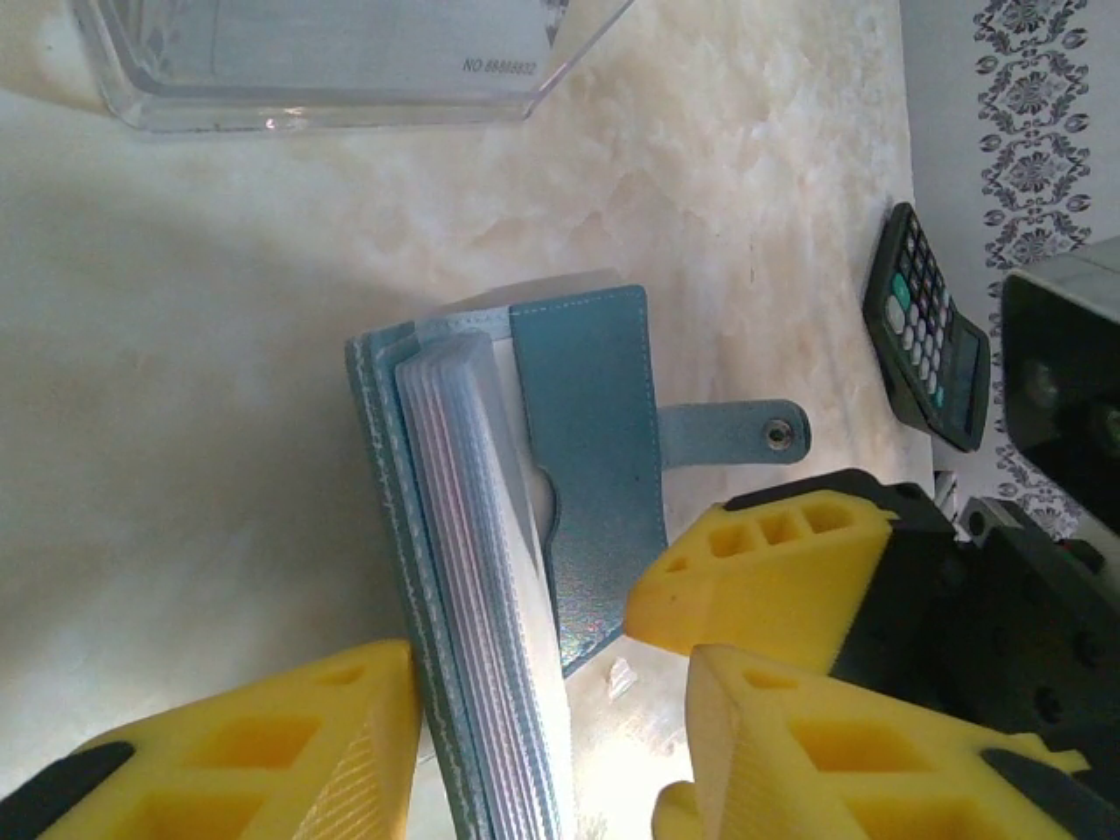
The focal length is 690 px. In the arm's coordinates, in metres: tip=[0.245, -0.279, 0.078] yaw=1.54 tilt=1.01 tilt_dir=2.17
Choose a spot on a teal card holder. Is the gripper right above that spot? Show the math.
Teal card holder: pixel (588, 440)
Spot straight below the gripper: (510, 666)
Error right in the image ≈ 0.081 m
Error up in the image ≈ 0.038 m
Image right, in the arm's axes = (cos(yaw), sin(yaw)) = (cos(1.54), sin(1.54)) = (0.031, 1.000)
Image up, in the arm's axes = (-sin(yaw), cos(yaw)) = (-1.000, 0.031)
Move = error right × image right + error up × image up = 0.081 × (0.031, 1.000) + 0.038 × (-1.000, 0.031) = (-0.035, 0.082) m
New position = tip + move = (0.245, -0.279) + (-0.035, 0.082) = (0.210, -0.197) m
Length of the move = √((-0.035)² + 0.082²) = 0.089 m
Lined up (within 0.02 m)? 0.089 ≥ 0.02, so no
